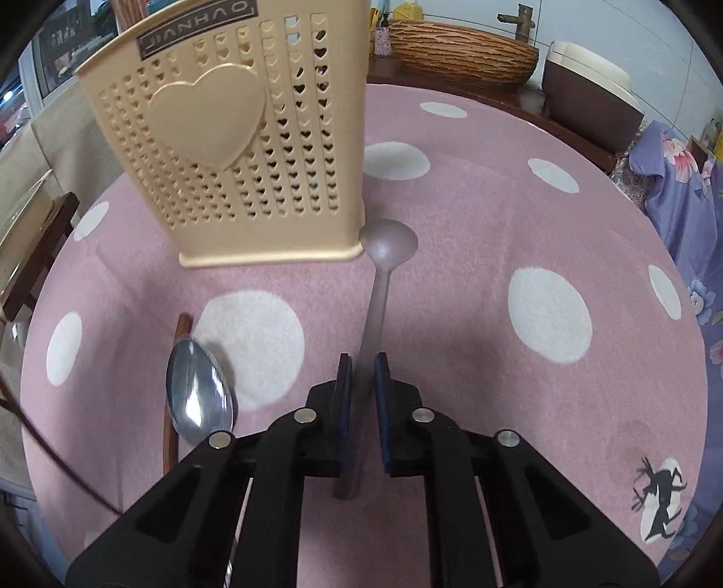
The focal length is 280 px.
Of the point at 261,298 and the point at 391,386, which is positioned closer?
the point at 391,386

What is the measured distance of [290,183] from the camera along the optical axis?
123mm

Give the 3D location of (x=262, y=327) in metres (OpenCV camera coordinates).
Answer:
(-0.053, 0.019, 0.142)

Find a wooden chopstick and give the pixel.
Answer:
(181, 330)

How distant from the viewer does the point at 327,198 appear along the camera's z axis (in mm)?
131

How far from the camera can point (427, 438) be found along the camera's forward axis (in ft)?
0.228

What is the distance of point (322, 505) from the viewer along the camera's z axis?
93mm

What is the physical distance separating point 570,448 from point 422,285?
0.129m

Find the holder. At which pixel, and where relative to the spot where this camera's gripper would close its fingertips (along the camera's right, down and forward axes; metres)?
(235, 149), offset (-0.056, -0.098, -0.028)

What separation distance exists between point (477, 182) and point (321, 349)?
194mm

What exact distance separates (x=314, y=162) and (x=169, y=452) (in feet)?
0.517

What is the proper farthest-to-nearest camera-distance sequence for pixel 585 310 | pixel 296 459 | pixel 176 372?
pixel 585 310
pixel 176 372
pixel 296 459

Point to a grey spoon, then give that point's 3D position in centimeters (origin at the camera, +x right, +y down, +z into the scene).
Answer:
(382, 276), at (1.2, -0.9, 16.0)

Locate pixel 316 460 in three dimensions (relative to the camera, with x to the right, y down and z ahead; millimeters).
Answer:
(-12, 45, 63)

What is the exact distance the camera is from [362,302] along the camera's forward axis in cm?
15.1

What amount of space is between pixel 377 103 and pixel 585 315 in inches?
14.68

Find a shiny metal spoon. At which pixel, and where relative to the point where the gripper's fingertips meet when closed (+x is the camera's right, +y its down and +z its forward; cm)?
(199, 394), offset (-7.5, 1.0, -2.4)

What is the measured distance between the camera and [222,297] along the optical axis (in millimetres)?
152

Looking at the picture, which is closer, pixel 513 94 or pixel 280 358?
pixel 280 358

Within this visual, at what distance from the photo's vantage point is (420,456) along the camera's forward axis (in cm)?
6.5

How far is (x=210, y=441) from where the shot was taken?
0.063m
